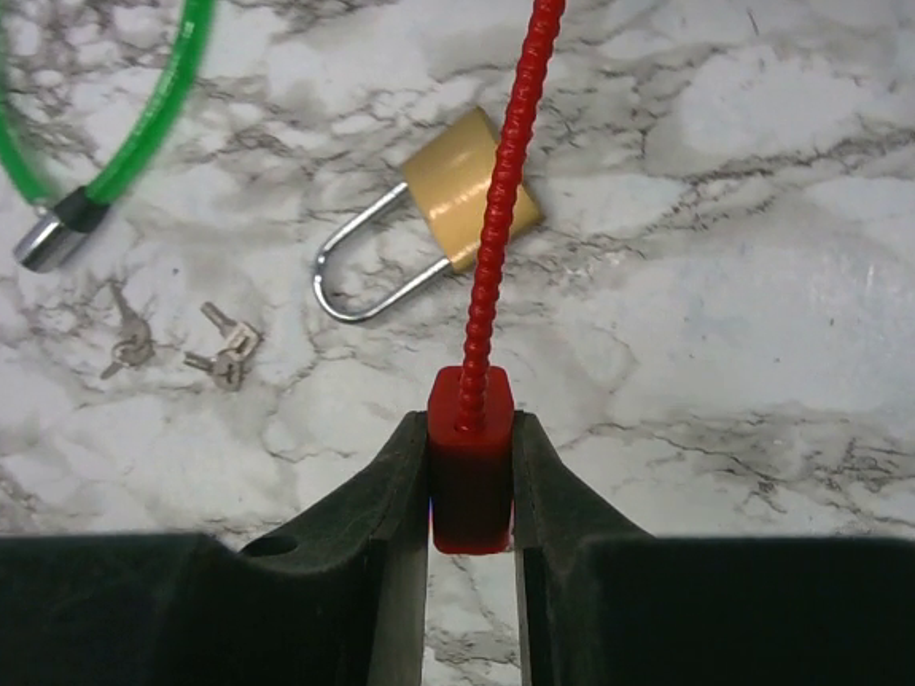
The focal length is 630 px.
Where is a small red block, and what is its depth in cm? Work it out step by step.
Pixel: (468, 462)
Edge pixels: (428, 460), (510, 460)
Size in the image = 510 - 428 = 82 px
Real size ≈ 1.4 cm
Depth = focal length × real size / size in the image = 630 × 1.4 / 82 = 10.8 cm
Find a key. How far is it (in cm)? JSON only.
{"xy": [241, 336], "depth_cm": 32.6}
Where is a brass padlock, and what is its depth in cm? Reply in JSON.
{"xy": [446, 177], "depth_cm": 26.6}
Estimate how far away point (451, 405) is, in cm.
12.9
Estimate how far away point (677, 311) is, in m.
0.251
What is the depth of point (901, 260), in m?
0.224
